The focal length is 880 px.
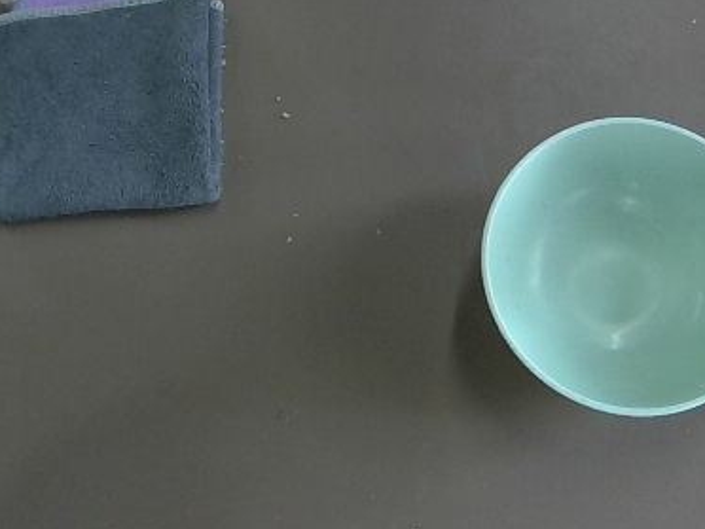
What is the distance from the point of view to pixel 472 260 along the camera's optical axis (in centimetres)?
44.5

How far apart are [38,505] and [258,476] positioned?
10.7 centimetres

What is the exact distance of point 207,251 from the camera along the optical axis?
0.46 metres

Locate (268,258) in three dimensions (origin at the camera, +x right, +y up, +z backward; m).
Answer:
(-0.043, 0.003, -0.457)

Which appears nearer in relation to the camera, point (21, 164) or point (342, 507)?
point (342, 507)

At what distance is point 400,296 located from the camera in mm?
446

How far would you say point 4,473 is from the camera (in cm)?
45.2

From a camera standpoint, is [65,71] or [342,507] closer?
[342,507]

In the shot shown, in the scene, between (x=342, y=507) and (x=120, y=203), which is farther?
(x=120, y=203)

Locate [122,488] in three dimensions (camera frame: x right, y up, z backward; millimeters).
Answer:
(-111, -107, -444)

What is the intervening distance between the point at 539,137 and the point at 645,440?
16.1 centimetres

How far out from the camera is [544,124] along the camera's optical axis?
45.3 cm

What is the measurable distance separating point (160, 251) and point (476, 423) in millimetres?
184

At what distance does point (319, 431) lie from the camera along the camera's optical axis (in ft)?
1.44

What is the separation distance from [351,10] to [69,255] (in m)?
0.20

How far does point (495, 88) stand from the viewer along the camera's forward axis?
1.508 feet

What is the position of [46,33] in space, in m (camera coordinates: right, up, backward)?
(-0.165, 0.125, -0.480)

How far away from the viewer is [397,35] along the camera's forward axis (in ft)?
1.54

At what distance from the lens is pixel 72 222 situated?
47.1cm

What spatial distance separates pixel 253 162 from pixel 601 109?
18.7cm

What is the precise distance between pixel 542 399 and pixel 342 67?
0.668 ft
